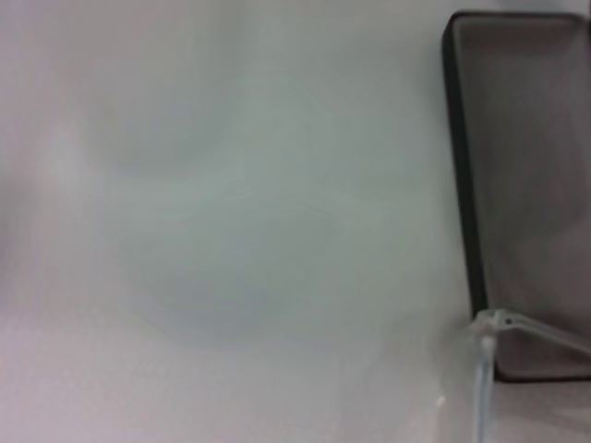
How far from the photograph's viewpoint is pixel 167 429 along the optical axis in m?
0.226

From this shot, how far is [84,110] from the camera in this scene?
0.858 ft

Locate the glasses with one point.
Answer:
[486, 367]

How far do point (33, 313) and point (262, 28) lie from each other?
16.8 centimetres

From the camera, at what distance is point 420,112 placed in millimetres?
271

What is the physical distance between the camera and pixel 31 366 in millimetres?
228

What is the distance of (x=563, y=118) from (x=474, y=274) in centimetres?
9.1

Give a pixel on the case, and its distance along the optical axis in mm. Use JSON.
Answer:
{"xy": [526, 185], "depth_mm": 261}

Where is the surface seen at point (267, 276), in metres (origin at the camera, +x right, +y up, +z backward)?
(-0.015, -0.023, -0.247)

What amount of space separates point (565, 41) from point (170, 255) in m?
0.220

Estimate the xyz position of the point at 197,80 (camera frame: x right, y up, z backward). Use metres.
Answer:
(-0.051, 0.069, -0.271)

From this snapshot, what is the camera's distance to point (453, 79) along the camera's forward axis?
27.5 cm

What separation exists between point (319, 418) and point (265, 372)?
0.029m

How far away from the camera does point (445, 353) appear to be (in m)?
0.244

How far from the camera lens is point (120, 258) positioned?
0.800 feet

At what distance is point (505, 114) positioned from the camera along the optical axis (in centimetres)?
26.9
